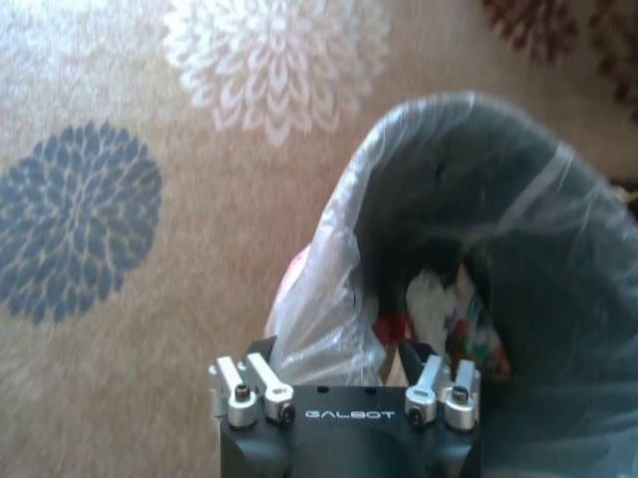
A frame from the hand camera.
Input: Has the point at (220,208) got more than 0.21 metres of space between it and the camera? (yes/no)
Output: yes
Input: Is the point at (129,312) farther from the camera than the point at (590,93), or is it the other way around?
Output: the point at (590,93)
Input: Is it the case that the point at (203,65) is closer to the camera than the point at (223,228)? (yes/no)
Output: no
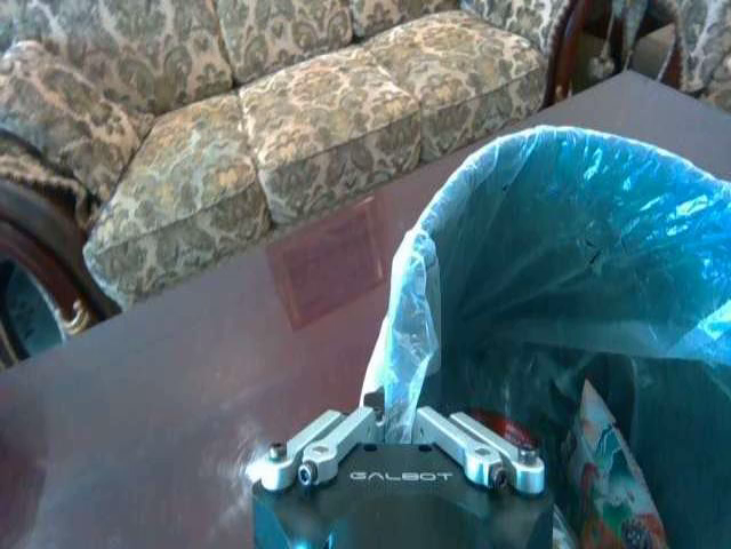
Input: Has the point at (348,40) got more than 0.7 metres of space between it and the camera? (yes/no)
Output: yes
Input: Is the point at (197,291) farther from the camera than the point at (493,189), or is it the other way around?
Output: the point at (197,291)
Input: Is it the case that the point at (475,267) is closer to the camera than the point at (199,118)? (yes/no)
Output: yes
